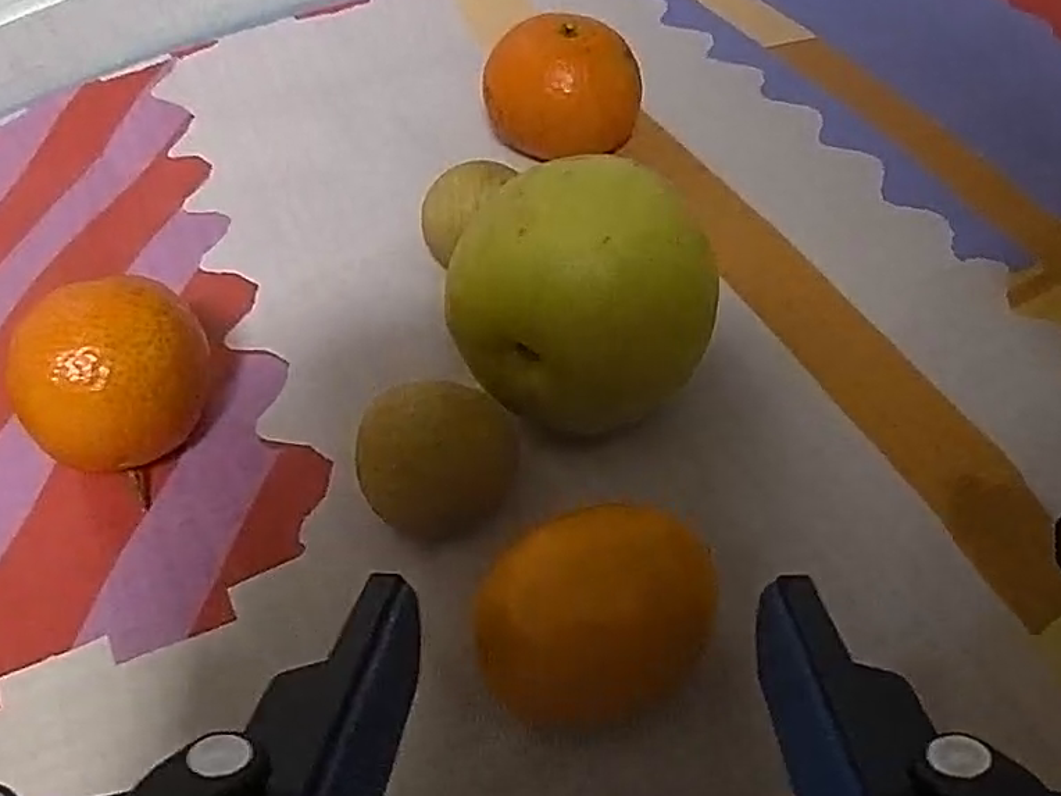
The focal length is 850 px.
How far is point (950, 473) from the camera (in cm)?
16.2
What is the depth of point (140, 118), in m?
0.223
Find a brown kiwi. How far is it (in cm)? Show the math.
Pixel: (435, 457)
Edge pixels: (353, 461), (520, 461)
Apparent size = 520 - 353 = 167 px
Physical size ≈ 2.8 cm
Distance from the camera = focal length · physical size / apparent size = 850 · 2.8 / 167 = 14.3 cm
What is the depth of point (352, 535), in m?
0.147
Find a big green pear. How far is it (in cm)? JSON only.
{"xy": [581, 314], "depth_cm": 13.7}
